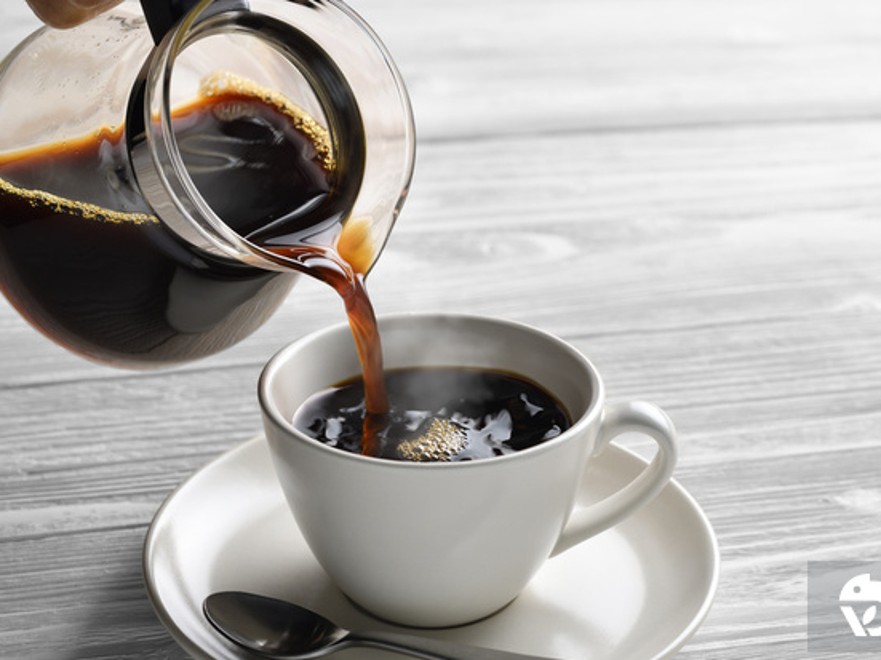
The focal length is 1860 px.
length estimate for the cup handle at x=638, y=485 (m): 0.050
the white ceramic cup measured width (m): 0.082
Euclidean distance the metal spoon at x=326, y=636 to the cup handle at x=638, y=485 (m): 0.098
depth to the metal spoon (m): 0.482
